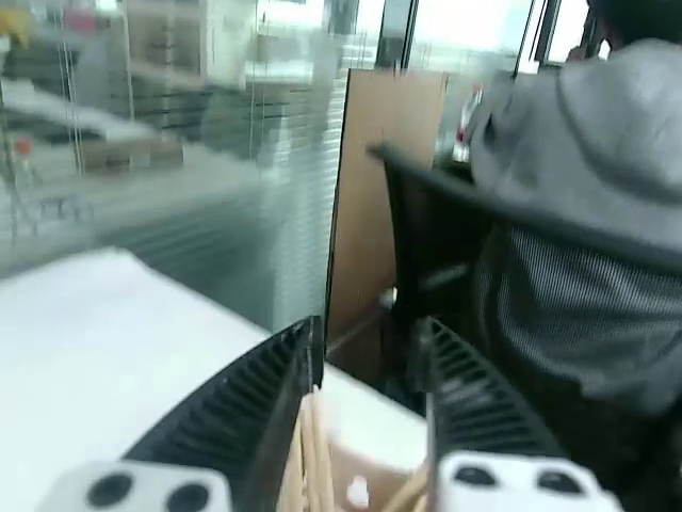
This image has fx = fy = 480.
Input: How far does the camera sit from point column 659, row 189 in inches?
Output: 21.9 inches.
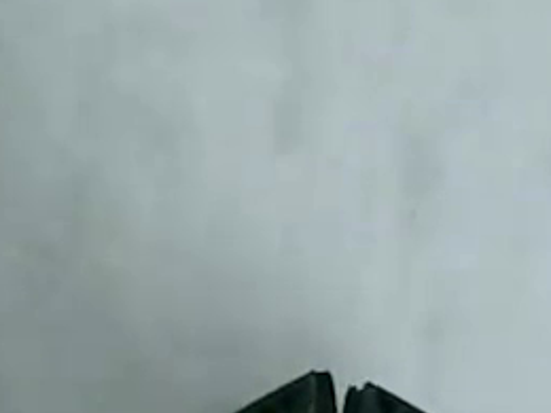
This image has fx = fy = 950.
Input: How far does the camera sit from point column 321, row 15 in inches?
Output: 6.3 inches.
